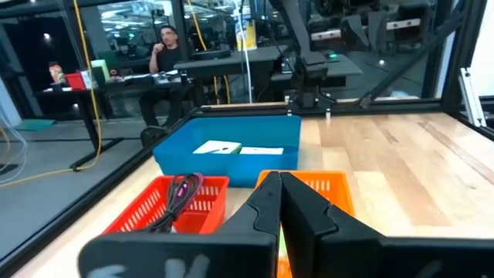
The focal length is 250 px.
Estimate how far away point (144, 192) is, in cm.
33.9
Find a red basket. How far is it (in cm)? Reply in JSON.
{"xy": [136, 215], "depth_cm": 31.7}
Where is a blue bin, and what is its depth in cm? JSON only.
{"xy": [272, 131], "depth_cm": 55.1}
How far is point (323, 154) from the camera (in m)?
0.506
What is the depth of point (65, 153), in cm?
291.6
